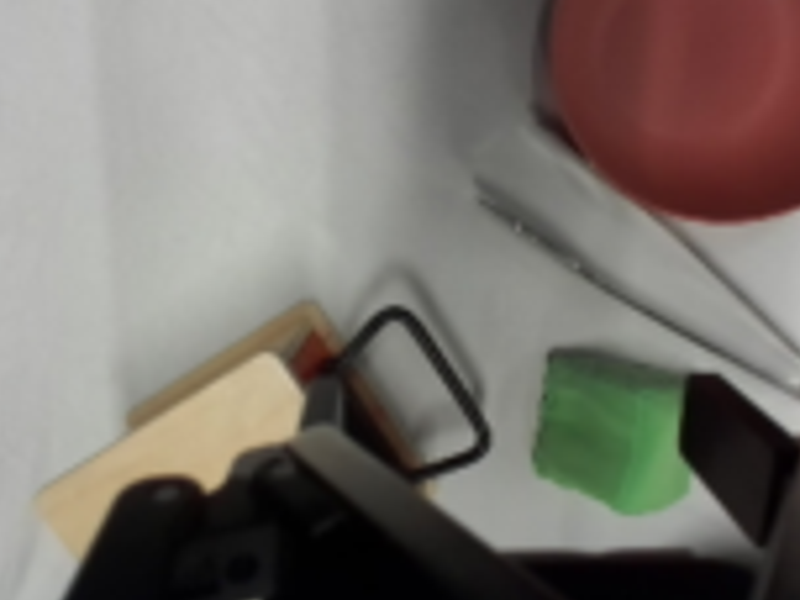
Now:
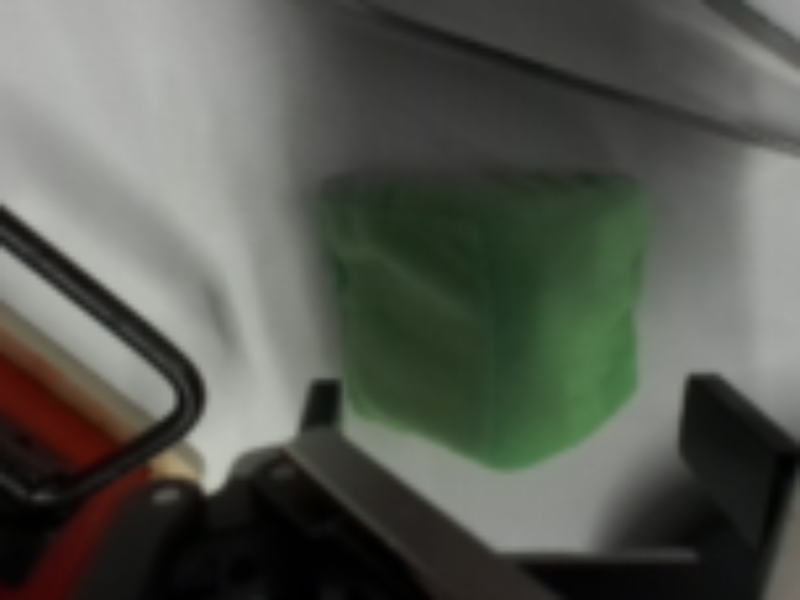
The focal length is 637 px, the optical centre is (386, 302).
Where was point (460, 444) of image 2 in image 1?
[602, 497]
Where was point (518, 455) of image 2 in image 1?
[631, 508]
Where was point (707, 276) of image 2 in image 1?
hidden
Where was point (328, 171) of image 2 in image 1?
[555, 347]
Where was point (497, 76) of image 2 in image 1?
[648, 323]
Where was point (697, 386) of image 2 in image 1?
on the gripper
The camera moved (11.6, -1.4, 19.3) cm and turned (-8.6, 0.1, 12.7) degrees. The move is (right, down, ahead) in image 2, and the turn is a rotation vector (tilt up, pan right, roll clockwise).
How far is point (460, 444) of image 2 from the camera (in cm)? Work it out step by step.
Same point in image 1: (602, 497)
Lens distortion: small
With the camera's turn undone = (602, 497) rotated by (8.6, -0.1, -12.7) degrees = (621, 347)
Disparity in x = 621 - 460 = 161 px
Pixels from centre = 621 - 386 = 235 px
Depth = (focal length × move right - pixels from centre × move ahead) / disparity = (637 × 11.6 - 235 × 19.3) / 161 = (7389.2 - 4535.5) / 161 = 2853.7 / 161 = 17.7 cm
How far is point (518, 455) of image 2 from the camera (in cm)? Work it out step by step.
Same point in image 1: (631, 508)
Lens distortion: small
With the camera's turn undone = (631, 508) rotated by (8.6, -0.1, -12.7) degrees = (650, 351)
Disparity in x = 650 - 518 = 132 px
Pixels from centre = 650 - 386 = 264 px
Depth = (focal length × move right - pixels from centre × move ahead) / disparity = (637 × 11.6 - 264 × 19.3) / 132 = (7389.2 - 5095.2) / 132 = 2294 / 132 = 17.4 cm
